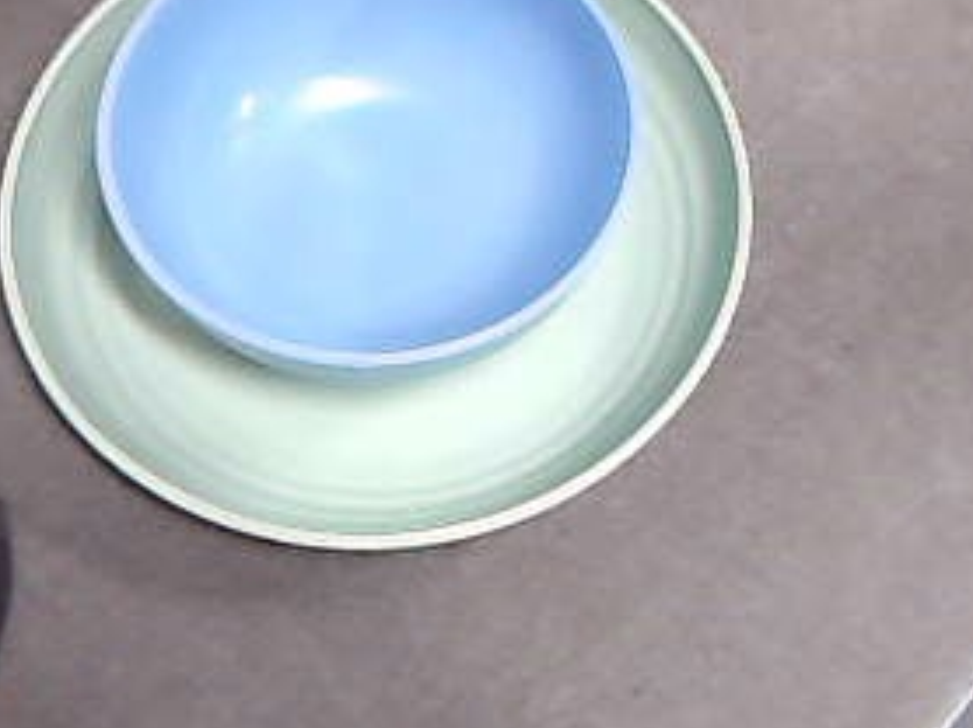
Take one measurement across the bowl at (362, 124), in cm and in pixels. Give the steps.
True size ~ 14.4 cm
Edges: (96, 138), (631, 138)
Apparent size = 631 - 96 = 535 px
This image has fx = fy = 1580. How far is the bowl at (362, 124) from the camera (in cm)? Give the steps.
Depth = focal length * true size / apparent size = 1580 * 14.4 / 535 = 42.5 cm
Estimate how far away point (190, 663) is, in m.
0.377
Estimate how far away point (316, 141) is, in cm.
46.6
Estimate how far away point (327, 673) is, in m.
0.380
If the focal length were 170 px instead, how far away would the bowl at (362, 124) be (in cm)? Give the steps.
Depth = focal length * true size / apparent size = 170 * 14.4 / 535 = 4.6 cm
